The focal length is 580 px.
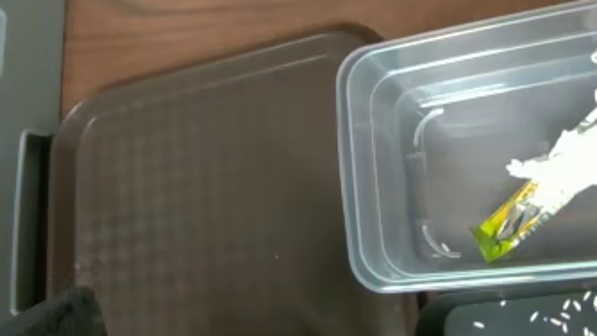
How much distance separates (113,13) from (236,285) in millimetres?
275

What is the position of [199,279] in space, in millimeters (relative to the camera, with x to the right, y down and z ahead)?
(-72, 83, 457)

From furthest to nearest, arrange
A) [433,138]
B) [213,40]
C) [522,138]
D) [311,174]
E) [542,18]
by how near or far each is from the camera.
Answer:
[213,40] > [311,174] > [433,138] > [522,138] > [542,18]

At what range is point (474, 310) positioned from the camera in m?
0.364

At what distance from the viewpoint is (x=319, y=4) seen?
45.1cm

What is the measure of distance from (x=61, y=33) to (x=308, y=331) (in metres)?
0.359

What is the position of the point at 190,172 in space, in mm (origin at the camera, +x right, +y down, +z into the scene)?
(-83, 3, 476)

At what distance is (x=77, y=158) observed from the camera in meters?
0.528

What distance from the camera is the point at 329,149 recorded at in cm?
42.6

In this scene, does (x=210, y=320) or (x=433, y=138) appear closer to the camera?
(x=433, y=138)

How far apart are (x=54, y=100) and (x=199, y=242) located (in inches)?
7.91

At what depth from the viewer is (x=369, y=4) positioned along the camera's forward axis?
43.2 centimetres

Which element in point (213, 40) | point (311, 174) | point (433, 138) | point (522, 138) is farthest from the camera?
point (213, 40)

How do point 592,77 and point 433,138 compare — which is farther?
point 433,138

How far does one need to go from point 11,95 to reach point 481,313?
0.408 meters

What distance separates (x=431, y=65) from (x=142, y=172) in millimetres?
268

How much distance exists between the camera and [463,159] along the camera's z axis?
14.82 inches

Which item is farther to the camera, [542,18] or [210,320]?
[210,320]

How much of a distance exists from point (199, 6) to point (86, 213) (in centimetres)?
19.7

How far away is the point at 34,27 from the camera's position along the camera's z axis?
0.538 m

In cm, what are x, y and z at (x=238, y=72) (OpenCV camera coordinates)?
(-4.6, -7.7, 47.0)

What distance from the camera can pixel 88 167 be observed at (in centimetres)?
52.2

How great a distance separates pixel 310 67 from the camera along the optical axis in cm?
44.3
